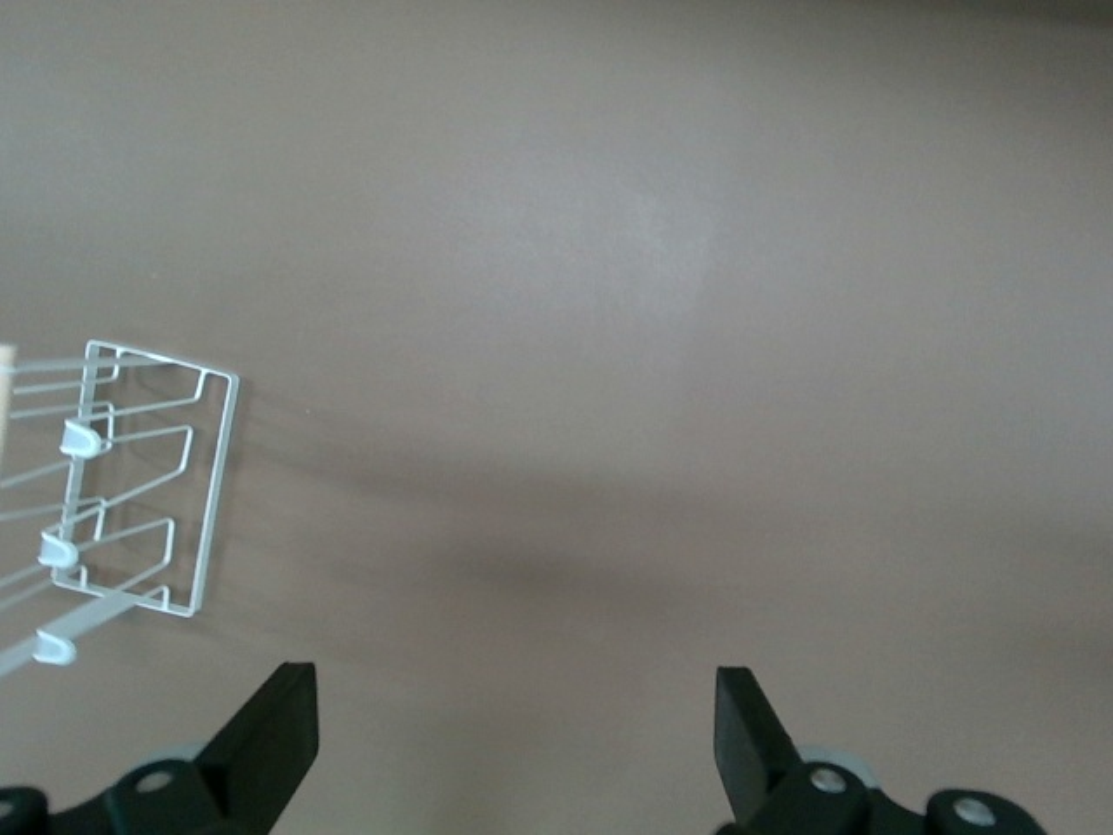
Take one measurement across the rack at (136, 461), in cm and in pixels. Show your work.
Real size ≈ 23.4 cm
Edges: (119, 345), (119, 614)
Size in the image = 614 - 345 = 269 px
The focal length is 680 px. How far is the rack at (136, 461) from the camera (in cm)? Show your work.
Depth = focal length × real size / size in the image = 680 × 23.4 / 269 = 59.2 cm
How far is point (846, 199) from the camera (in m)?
0.544
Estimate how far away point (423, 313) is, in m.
0.574
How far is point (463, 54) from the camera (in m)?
0.544
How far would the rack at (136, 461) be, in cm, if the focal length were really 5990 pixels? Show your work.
Depth = focal length × real size / size in the image = 5990 × 23.4 / 269 = 521.1 cm
